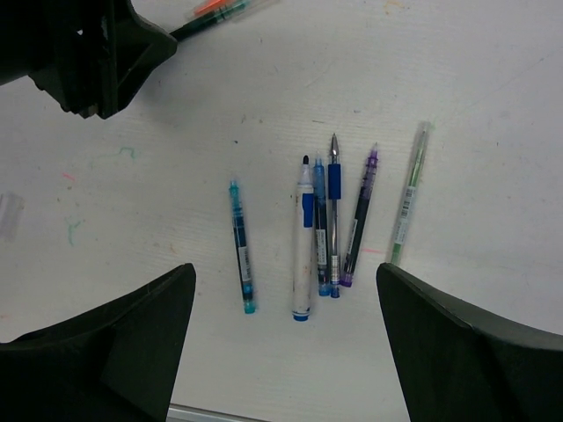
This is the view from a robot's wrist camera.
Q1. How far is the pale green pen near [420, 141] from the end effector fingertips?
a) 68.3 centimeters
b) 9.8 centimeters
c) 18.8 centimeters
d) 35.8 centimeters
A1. c) 18.8 centimeters

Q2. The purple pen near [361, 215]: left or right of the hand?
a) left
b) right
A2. b) right

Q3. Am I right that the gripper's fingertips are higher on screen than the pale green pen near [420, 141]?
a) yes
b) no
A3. b) no

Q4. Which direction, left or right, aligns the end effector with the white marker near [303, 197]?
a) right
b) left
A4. a) right

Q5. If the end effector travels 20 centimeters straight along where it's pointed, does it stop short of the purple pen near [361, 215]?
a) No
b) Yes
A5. a) No

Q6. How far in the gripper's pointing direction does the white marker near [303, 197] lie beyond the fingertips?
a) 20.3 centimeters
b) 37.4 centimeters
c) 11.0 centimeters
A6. c) 11.0 centimeters

